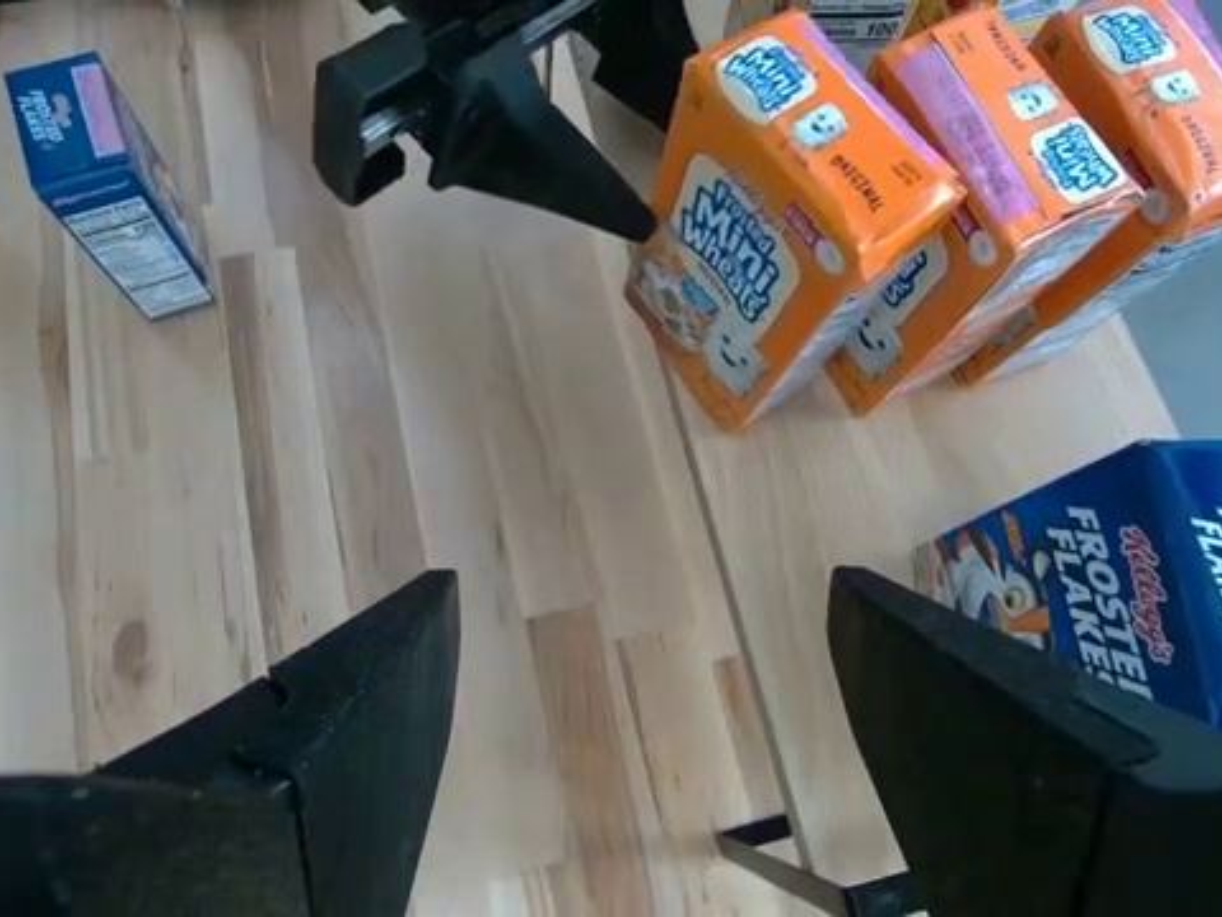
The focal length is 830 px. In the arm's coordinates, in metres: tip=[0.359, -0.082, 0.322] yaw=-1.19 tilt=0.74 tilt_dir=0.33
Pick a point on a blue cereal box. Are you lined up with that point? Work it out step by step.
Blue cereal box: pixel (98, 177)
Spot straight below the gripper: (561, 735)
Offset right in the picture ≈ -0.217 m
Offset up in the picture ≈ 0.228 m
Picture right, in the arm's axes = (cos(yaw), sin(yaw)) = (cos(-1.19), sin(-1.19)) = (0.372, -0.928)
Picture up, in the arm's axes = (-sin(yaw), cos(yaw)) = (0.928, 0.372)
Move = offset right × picture right + offset up × picture up = -0.217 × (0.372, -0.928) + 0.228 × (0.928, 0.372) = (0.131, 0.286) m
Target = tip + move = (0.359, -0.082) + (0.131, 0.286) = (0.490, 0.204) m
Distance to move = √(0.131² + 0.286²) = 0.315 m
Lined up (within 0.02 m)? 0.315 ≥ 0.02, so no
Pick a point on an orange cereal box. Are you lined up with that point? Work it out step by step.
Orange cereal box: pixel (805, 189)
Spot straight below the gripper: (561, 735)
Offset right in the picture ≈ 0.050 m
Offset up in the picture ≈ 0.117 m
Picture right, in the arm's axes = (cos(yaw), sin(yaw)) = (cos(-1.19), sin(-1.19)) = (0.372, -0.928)
Picture up, in the arm's axes = (-sin(yaw), cos(yaw)) = (0.928, 0.372)
Move = offset right × picture right + offset up × picture up = 0.050 × (0.372, -0.928) + 0.117 × (0.928, 0.372) = (0.127, -0.003) m
Target = tip + move = (0.359, -0.082) + (0.127, -0.003) = (0.486, -0.085) m
Distance to move = √(0.127² + (-0.003)²) = 0.127 m
Lined up (within 0.02 m)? 0.127 ≥ 0.02, so no
